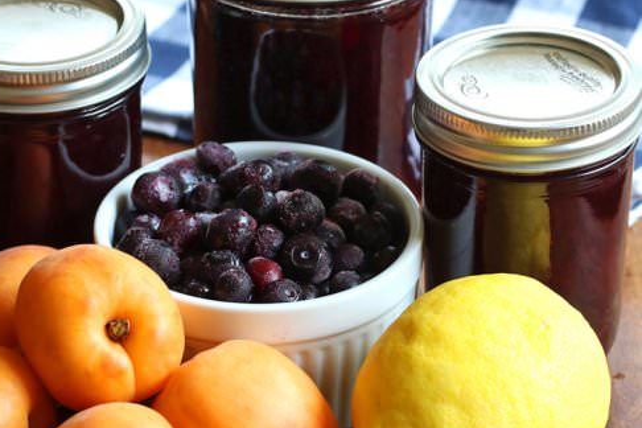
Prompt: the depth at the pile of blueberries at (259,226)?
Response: about 64.4 cm

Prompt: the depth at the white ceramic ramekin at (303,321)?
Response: about 62.4 cm

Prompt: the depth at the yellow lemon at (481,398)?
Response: about 57.9 cm

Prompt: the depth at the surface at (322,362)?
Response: about 63.8 cm

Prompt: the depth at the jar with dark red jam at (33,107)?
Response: about 66.4 cm

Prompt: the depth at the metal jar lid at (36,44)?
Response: about 69.1 cm

